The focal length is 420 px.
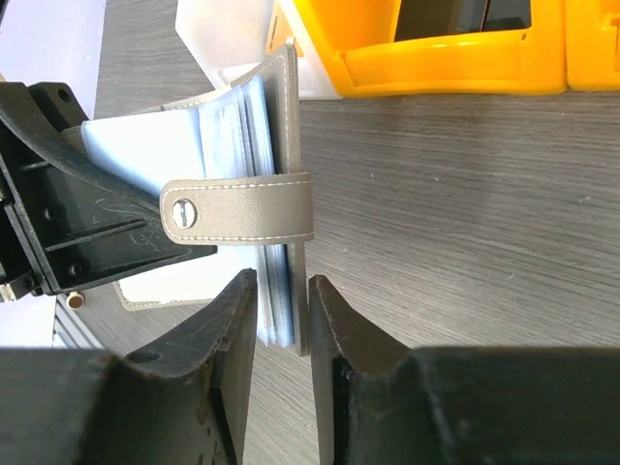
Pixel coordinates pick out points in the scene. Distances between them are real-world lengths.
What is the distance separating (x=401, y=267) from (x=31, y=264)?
0.653 feet

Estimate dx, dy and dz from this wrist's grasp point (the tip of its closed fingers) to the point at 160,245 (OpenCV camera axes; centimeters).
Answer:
(-5.5, -1.2, 3.0)

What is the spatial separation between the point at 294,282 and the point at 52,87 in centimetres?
17.0

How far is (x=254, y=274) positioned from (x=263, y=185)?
1.28 inches

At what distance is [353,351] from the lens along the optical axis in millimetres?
79

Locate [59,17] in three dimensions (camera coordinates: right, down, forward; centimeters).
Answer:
(-37.2, -31.9, 60.1)

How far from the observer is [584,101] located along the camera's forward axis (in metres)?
0.195

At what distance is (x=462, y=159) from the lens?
0.233m

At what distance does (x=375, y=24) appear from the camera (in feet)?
0.814

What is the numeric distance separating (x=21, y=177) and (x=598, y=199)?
0.846 ft

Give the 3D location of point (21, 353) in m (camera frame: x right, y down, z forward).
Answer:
(-0.024, 0.010, 0.033)

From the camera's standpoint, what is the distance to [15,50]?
0.573 metres

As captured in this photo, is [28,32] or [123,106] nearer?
[123,106]

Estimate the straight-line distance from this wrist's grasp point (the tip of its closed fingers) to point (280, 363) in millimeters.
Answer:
200

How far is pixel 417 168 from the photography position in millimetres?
252

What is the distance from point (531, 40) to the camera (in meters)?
0.165

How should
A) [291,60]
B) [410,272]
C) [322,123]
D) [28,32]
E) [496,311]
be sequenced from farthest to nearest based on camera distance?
[28,32], [322,123], [410,272], [496,311], [291,60]

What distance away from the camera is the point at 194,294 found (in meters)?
0.185

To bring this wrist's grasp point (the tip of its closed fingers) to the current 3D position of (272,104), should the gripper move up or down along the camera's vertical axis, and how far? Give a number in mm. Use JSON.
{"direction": "up", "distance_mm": 56}

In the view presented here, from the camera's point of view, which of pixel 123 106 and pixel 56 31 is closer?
pixel 123 106

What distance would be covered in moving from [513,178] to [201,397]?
20.1 cm

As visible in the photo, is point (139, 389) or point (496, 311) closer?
point (139, 389)

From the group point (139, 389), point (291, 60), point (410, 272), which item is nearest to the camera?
point (139, 389)

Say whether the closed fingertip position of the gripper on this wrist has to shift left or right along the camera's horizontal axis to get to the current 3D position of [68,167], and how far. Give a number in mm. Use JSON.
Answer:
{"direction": "left", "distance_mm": 94}

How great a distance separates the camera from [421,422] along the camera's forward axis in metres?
0.039

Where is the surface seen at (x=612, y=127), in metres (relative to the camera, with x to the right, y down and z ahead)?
(0.132, -0.046, 0.188)

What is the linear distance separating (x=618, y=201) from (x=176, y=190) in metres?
0.184
